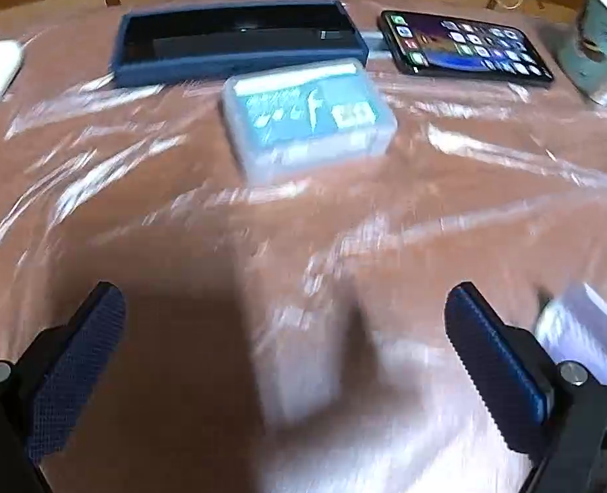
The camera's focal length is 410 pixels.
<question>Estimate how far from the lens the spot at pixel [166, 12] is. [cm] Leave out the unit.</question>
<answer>21.9</answer>
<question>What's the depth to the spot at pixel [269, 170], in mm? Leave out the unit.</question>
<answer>190</answer>
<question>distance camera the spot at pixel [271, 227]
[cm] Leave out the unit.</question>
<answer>18.4</answer>
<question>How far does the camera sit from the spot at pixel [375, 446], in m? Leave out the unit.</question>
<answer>0.151</answer>
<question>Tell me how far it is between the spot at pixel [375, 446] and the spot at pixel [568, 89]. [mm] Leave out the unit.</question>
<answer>302</answer>
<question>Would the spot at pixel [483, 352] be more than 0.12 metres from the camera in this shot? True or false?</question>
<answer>False</answer>
